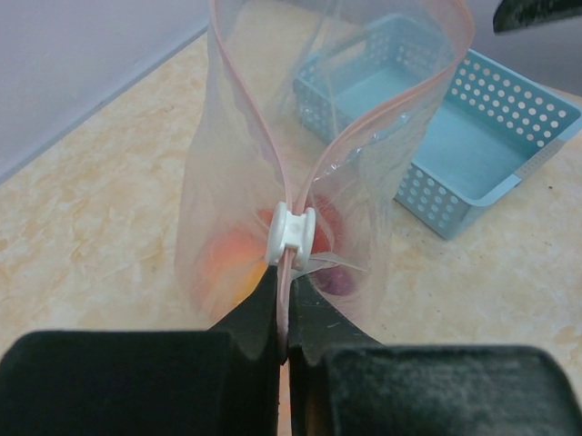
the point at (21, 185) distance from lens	20.1in
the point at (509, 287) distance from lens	16.4in
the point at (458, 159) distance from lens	20.2in
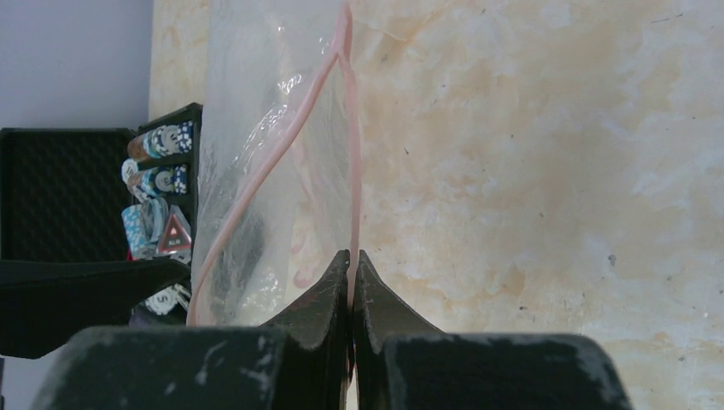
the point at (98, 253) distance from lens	22.4in
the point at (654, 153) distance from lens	7.6in
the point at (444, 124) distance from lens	10.8in
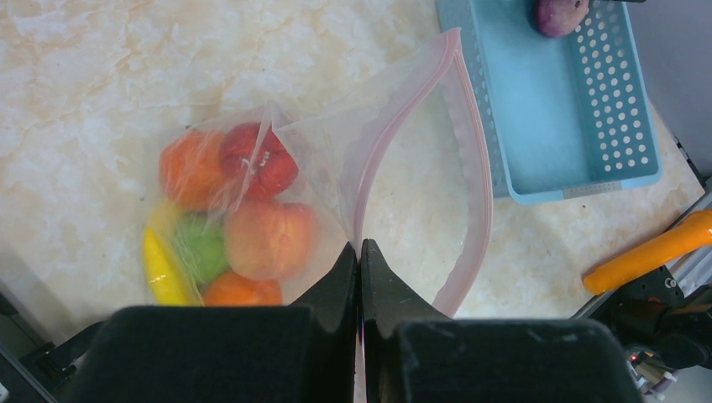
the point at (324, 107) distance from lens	16.4in
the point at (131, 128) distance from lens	14.4in
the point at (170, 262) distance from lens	12.9in
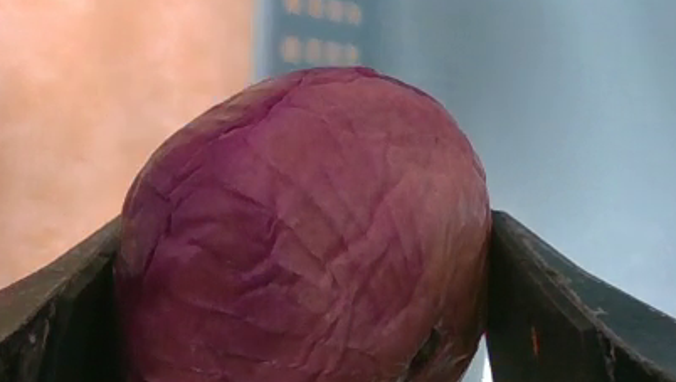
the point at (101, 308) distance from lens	4.2in
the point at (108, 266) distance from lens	4.4in
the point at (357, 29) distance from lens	10.4in
